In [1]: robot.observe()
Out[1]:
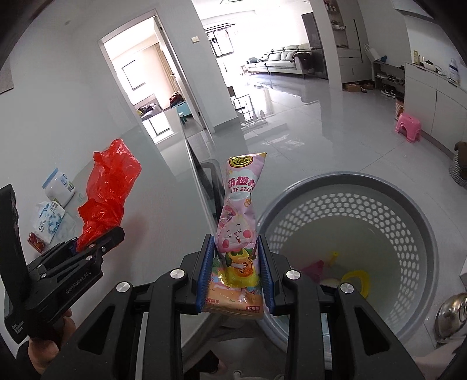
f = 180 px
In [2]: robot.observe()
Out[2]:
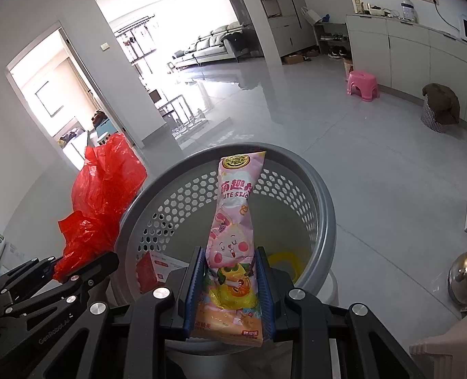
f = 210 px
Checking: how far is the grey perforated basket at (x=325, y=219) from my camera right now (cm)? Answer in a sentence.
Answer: In this image, the depth of the grey perforated basket at (x=325, y=219) is roughly 16.6cm.
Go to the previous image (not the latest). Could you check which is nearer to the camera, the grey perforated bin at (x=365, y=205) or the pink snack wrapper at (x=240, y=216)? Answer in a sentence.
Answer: The nearer to the camera, of the grey perforated bin at (x=365, y=205) and the pink snack wrapper at (x=240, y=216), is the pink snack wrapper.
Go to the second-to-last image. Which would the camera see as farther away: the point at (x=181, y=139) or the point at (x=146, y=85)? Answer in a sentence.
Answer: When the point at (x=181, y=139) and the point at (x=146, y=85) are compared by camera distance, the farther is the point at (x=146, y=85).
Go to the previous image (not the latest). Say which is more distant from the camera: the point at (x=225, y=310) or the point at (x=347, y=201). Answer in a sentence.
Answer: Of the pair the point at (x=225, y=310) and the point at (x=347, y=201), the one farther out is the point at (x=347, y=201).
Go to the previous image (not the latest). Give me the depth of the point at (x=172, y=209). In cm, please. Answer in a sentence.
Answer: The distance from the camera to the point at (x=172, y=209) is 27.3cm.
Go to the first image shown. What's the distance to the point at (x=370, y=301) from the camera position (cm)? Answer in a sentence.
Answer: The camera is separated from the point at (x=370, y=301) by 23.5cm.
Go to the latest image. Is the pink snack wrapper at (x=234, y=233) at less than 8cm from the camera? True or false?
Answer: false
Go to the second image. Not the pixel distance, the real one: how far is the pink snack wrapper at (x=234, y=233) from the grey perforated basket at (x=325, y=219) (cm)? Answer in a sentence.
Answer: The grey perforated basket at (x=325, y=219) lies at a distance from the pink snack wrapper at (x=234, y=233) of about 9.6cm.
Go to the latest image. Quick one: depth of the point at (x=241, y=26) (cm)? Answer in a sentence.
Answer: The estimated depth of the point at (x=241, y=26) from the camera is 338.9cm.
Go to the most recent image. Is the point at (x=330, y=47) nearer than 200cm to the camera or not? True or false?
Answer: false
